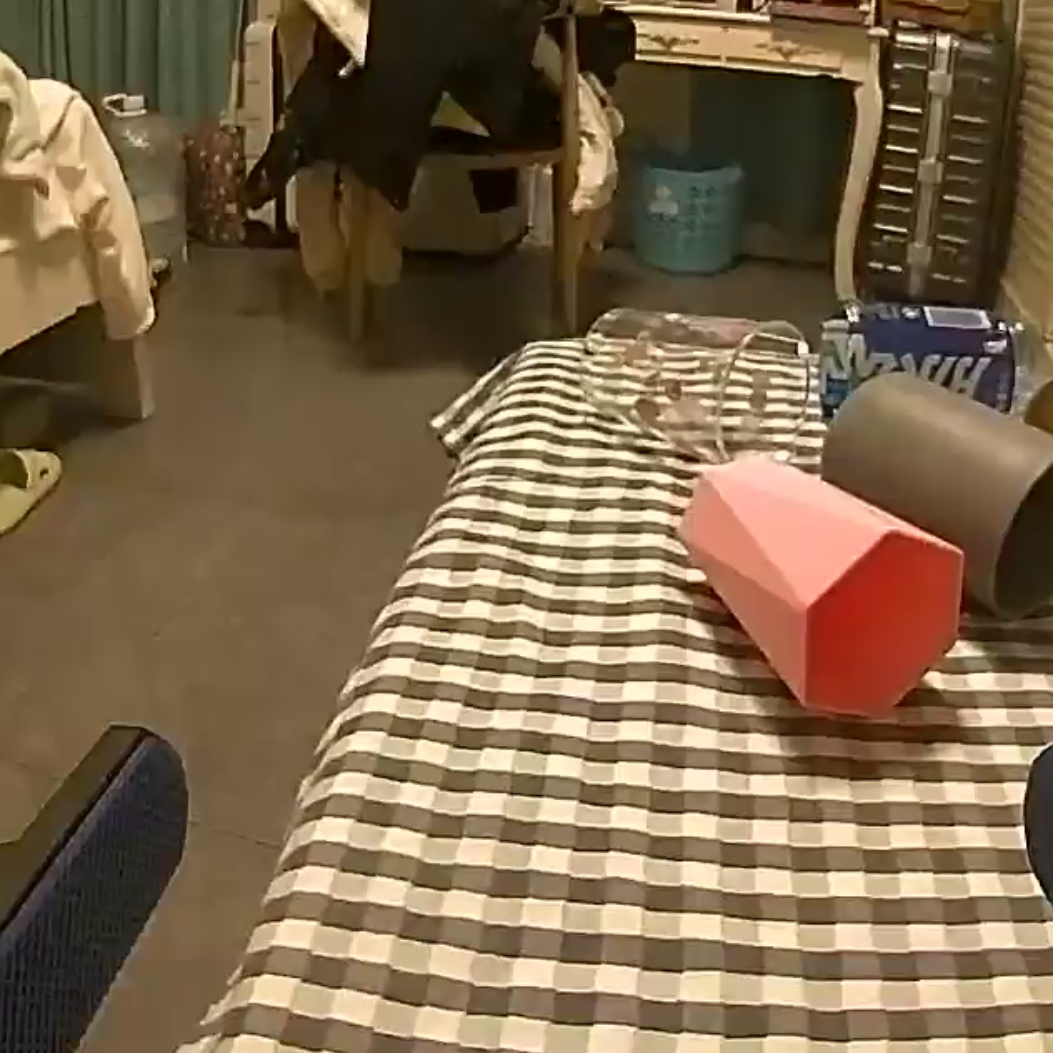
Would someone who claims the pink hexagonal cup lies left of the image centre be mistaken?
Yes.
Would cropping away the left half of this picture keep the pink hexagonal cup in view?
Yes.
